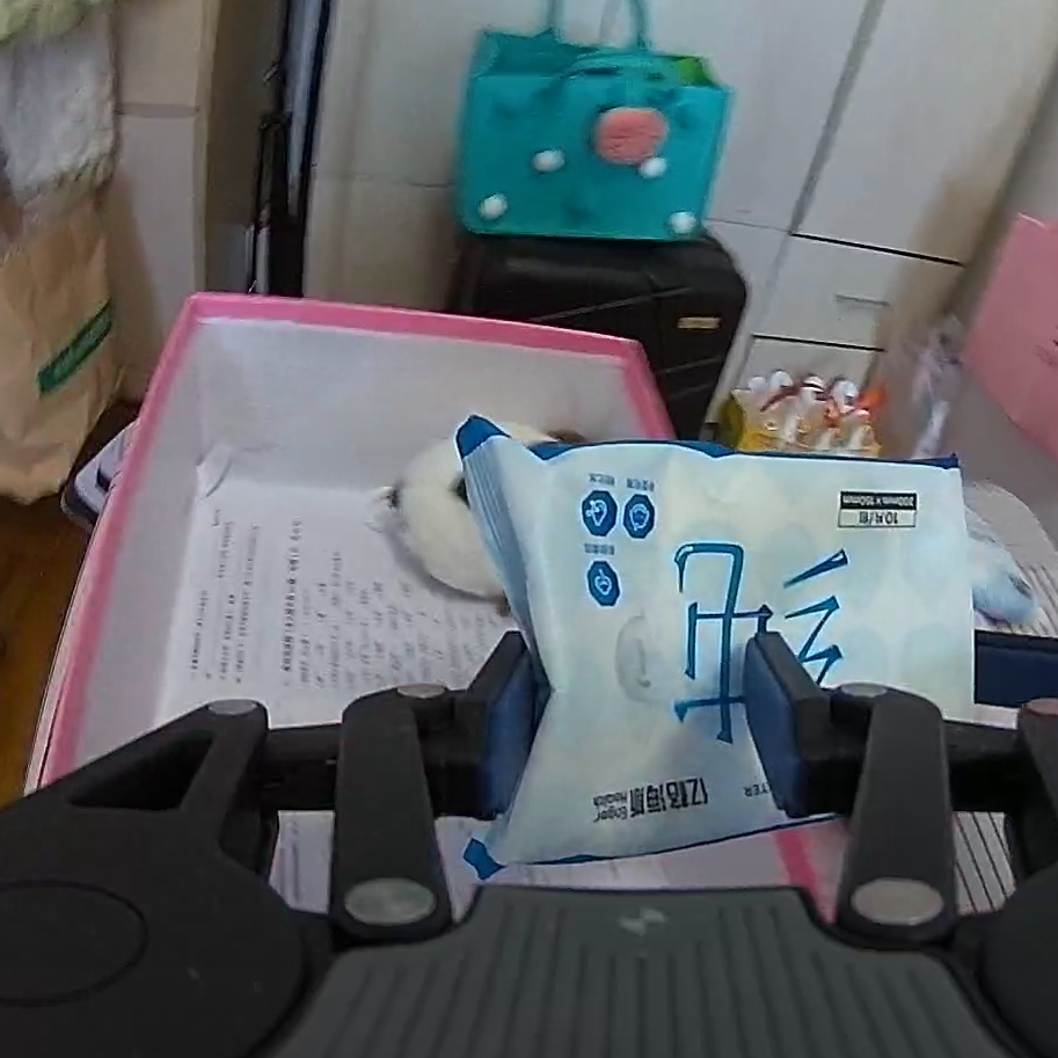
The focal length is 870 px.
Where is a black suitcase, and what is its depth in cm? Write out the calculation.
Position in the image: (611, 305)
Edges: (513, 236), (728, 355)
Size in the image = sqrt((728 - 513)^2 + (355 - 236)^2) = 246 px
Real size: about 30.7 cm
Depth = focal length * real size / size in the image = 870 * 30.7 / 246 = 108.6 cm
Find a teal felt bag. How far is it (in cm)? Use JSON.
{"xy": [593, 143], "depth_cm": 90.4}
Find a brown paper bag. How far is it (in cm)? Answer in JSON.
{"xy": [20, 351], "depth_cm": 83.1}
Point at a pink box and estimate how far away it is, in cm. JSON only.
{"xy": [402, 330], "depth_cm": 36.7}
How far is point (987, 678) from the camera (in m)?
0.182
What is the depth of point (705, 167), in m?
0.962
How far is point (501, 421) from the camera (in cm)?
40.2
